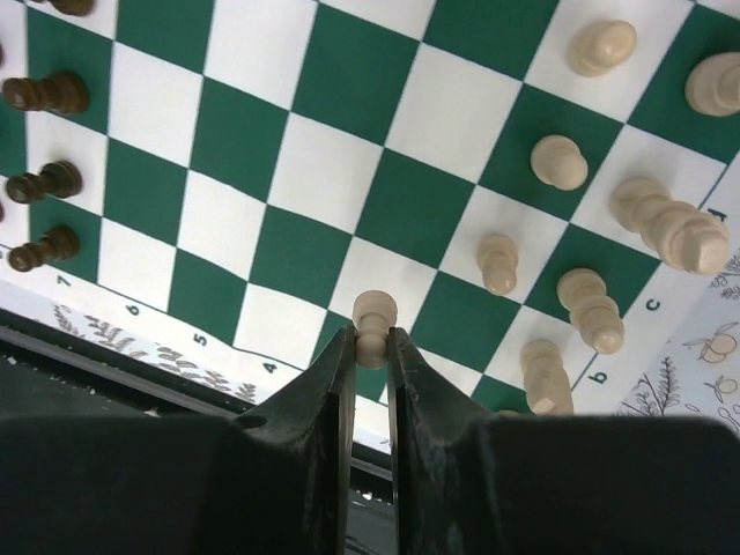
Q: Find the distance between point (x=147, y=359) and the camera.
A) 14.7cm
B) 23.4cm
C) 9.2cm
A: B
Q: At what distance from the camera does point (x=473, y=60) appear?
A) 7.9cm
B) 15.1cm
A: B
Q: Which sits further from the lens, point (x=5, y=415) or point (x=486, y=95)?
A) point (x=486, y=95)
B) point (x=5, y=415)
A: B
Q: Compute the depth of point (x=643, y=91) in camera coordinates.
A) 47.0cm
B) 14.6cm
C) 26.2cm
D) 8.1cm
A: B
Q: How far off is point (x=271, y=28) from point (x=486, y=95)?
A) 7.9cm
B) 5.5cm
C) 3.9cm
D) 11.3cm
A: A
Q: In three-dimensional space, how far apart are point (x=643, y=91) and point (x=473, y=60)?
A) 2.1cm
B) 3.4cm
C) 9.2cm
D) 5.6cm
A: D
